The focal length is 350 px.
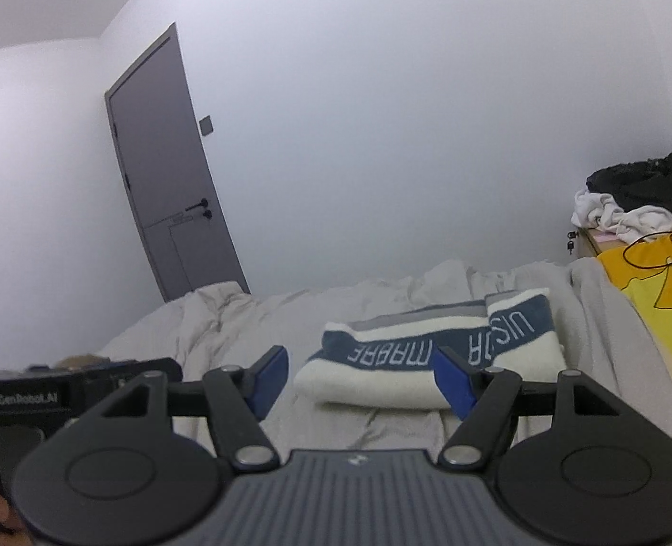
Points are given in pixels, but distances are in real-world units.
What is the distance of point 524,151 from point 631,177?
39.4cm

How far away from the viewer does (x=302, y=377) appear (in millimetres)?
563

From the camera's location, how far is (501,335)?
1.475 ft

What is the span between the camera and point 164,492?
0.04 metres

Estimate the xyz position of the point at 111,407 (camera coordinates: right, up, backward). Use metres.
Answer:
(-0.054, -0.032, -0.067)

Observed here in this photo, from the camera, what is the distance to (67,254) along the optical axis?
5.720ft

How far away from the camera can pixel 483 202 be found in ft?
3.90

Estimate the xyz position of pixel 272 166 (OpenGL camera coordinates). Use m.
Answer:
(-0.294, 0.482, -1.553)

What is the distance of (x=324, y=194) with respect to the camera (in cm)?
148.6

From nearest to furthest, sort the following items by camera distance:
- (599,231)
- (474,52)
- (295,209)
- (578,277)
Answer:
(578,277)
(599,231)
(474,52)
(295,209)

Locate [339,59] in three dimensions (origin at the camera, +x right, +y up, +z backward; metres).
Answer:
(0.005, 0.834, -1.213)

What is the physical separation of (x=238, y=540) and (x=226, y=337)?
37.71 inches

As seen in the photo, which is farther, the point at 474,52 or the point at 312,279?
the point at 312,279

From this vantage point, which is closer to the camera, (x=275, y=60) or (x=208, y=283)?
(x=275, y=60)

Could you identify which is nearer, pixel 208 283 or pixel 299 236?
pixel 299 236

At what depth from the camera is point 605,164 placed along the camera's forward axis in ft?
3.00

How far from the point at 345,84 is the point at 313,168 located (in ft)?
1.26

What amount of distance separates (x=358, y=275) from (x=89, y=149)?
6.585 ft

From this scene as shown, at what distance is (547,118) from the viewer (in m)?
0.96

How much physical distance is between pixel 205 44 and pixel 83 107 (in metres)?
1.17

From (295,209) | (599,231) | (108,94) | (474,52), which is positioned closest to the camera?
(599,231)

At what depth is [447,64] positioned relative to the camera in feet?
3.44

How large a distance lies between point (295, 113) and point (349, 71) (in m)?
0.30
